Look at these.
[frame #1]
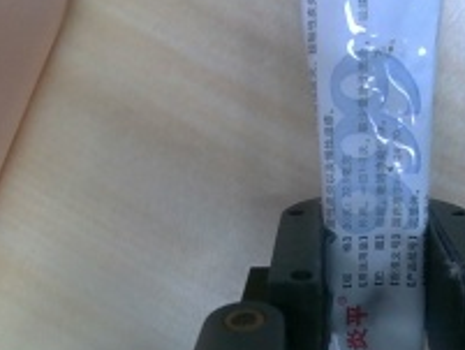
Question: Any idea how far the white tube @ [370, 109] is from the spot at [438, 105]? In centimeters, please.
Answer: 3.4 centimeters

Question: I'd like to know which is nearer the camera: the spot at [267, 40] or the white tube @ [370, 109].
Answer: The white tube @ [370, 109]

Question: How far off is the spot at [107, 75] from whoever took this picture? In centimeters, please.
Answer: 11.5 centimeters

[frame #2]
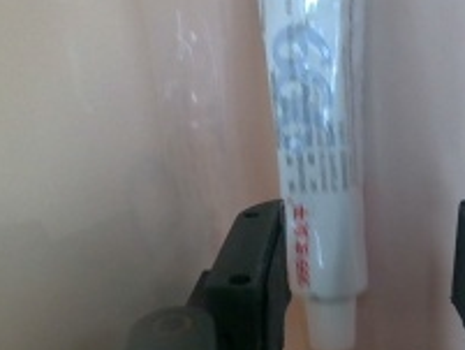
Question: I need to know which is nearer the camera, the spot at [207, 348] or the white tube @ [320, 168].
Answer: The spot at [207, 348]

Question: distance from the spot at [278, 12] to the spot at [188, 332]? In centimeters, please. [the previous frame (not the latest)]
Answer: 7.6 centimeters

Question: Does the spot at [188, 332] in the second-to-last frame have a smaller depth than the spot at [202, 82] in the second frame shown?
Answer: Yes

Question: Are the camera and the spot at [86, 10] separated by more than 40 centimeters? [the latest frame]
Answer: No

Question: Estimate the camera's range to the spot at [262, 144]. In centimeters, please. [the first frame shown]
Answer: 11.0 centimeters

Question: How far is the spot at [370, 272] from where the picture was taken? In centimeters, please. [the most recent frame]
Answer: 14.9 centimeters

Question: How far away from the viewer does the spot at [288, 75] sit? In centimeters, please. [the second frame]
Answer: 12.4 centimeters

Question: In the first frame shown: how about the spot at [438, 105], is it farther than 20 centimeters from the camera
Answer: No

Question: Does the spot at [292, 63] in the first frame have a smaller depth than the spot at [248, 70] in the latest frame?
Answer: Yes

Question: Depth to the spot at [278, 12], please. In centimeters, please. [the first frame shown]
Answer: 10.4 centimeters

